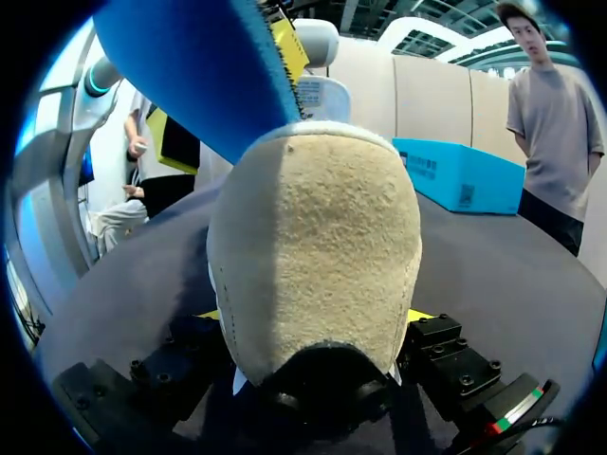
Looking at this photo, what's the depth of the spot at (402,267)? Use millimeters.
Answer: 61 millimeters.
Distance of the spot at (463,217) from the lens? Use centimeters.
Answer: 32.0 centimeters.
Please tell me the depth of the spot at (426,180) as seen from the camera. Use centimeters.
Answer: 42.7 centimeters.
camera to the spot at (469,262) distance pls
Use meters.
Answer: 0.189 meters.
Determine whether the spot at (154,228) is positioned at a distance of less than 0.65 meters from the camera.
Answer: Yes.
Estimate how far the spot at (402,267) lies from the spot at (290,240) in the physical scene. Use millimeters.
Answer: 37 millimeters.
